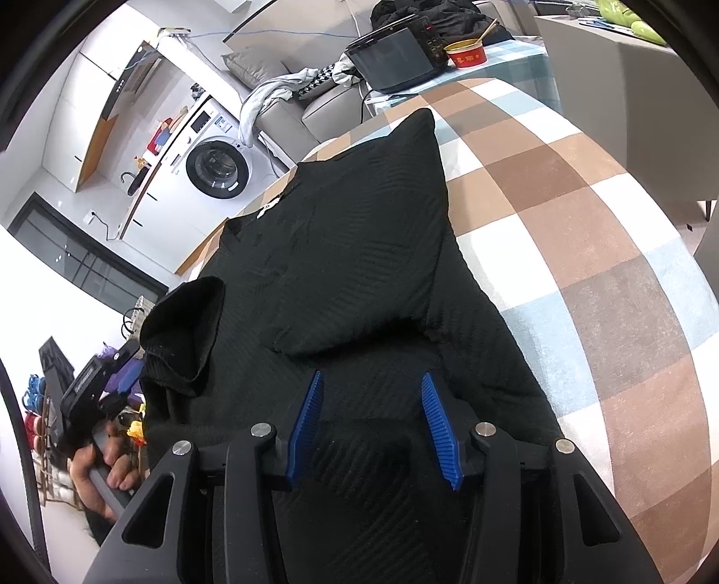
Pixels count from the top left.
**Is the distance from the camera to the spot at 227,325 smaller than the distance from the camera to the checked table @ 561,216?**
No.

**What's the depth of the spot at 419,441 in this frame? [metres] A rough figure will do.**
0.13 m.

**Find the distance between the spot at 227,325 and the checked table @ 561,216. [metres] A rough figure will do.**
0.36 m.

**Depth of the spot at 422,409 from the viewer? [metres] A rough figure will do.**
0.14 m.

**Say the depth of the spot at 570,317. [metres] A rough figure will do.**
0.12 m.

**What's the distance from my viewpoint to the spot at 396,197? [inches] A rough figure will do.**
8 in.

